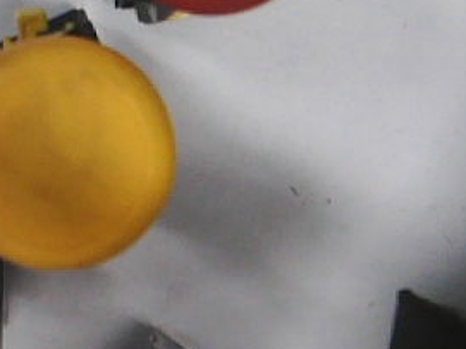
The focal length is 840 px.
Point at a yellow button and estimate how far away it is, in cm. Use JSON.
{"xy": [59, 146], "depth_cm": 13.5}
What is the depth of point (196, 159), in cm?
21.5
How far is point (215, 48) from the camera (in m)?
0.21
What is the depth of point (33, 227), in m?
0.14
